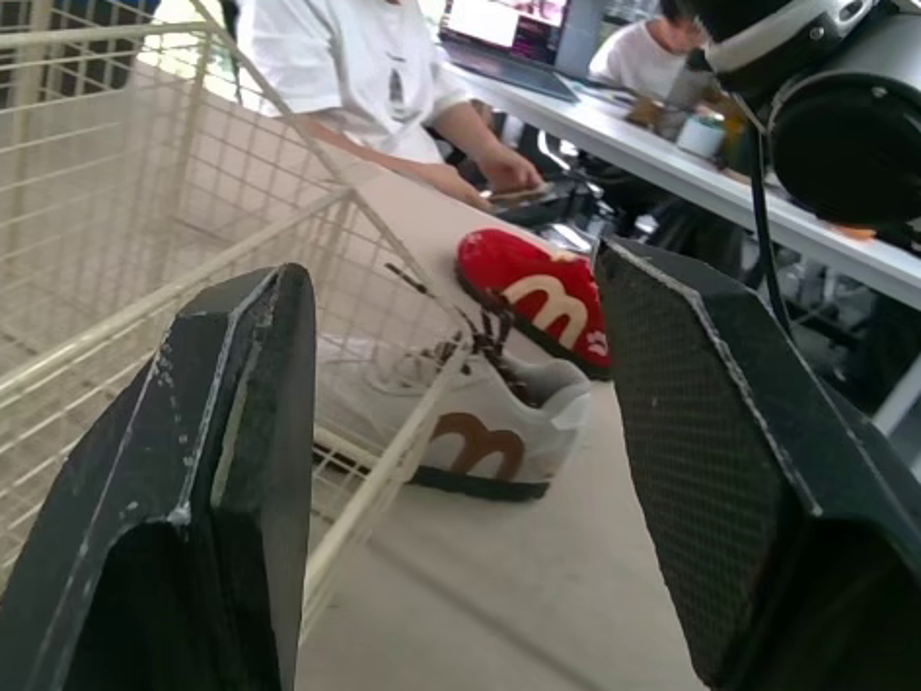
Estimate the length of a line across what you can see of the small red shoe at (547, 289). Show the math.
Physical size: about 6.7 cm
Endpoints: (520, 329), (573, 255)
Apparent size = sqrt((573 - 520)^2 + (329 - 255)^2) = 91 px
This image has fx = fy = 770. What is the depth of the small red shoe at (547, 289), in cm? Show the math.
Distance = focal length * physical size / apparent size = 770 * 6.7 / 91 = 56.7 cm
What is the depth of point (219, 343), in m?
0.071
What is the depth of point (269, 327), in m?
0.076
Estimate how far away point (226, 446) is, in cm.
6.2
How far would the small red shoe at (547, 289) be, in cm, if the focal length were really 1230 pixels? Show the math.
Distance = focal length * physical size / apparent size = 1230 * 6.7 / 91 = 90.6 cm
